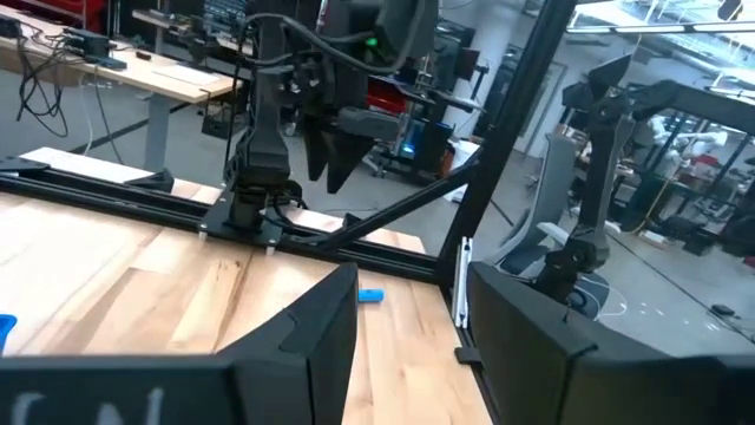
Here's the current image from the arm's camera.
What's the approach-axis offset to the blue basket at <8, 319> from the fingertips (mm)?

171 millimeters.

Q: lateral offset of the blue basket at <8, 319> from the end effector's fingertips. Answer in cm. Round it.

Left by 32 centimeters.

